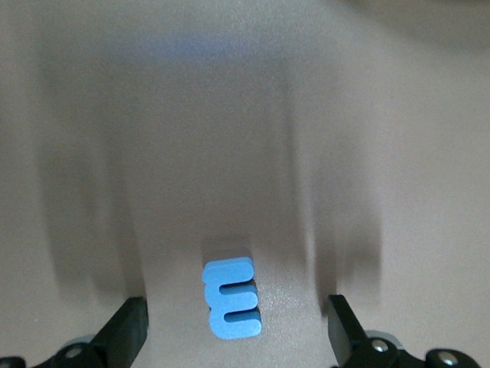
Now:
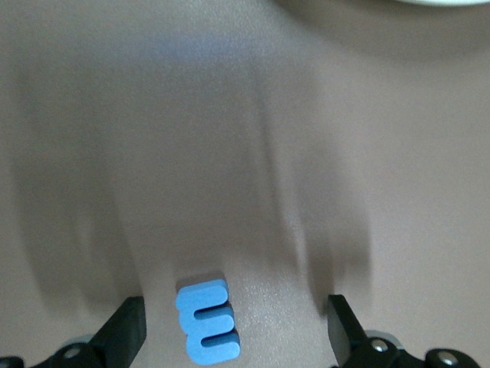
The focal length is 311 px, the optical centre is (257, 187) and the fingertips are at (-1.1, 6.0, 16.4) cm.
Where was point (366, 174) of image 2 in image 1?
[391, 169]
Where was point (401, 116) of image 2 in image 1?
[440, 108]
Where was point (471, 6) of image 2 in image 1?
out of view
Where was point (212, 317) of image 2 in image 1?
[237, 293]
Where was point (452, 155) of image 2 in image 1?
out of view
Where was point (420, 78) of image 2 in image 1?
[467, 68]
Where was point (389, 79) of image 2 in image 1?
[434, 68]
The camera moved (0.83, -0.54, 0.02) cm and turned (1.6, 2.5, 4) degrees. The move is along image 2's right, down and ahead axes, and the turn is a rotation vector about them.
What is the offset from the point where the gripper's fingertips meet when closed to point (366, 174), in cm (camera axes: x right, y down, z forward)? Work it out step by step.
Match in image 1: (391, 169)
Lens distortion: small
With the camera's turn undone = (391, 169) rotated by (-1.6, -2.5, -4) degrees = (374, 169)
Disparity in x = 374 − 366 = 8 px, too small to triangulate
Estimated depth ≈ 14.9 cm
Right of the camera = (x − centre x) × depth ÷ focal length = (366 − 257) × 14.9 ÷ 311 = 5.2 cm
Down from the camera = (y − centre y) × depth ÷ focal length = (174 − 187) × 14.9 ÷ 311 = -0.6 cm
From the fingertips = (right, down, depth) − fingertips = (5.2, -0.6, 14.9) − (-1.1, 6.0, 16.4) = (6.3, -6.6, -1.5) cm
If I closed now, would that point be between the fingertips? no
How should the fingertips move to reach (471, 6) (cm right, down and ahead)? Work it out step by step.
Match in image 1: out of view, so can't triangulate
Estimated depth ≈ 14.7 cm
Right of the camera ≈ 10.2 cm
Down from the camera ≈ -8.7 cm
From the fingertips = (right, down, depth) − fingertips = (10.2, -8.7, 14.7) − (-1.1, 6.0, 16.4) = (11.3, -14.7, -1.7) cm
If I closed now, would that point be between the fingertips? no
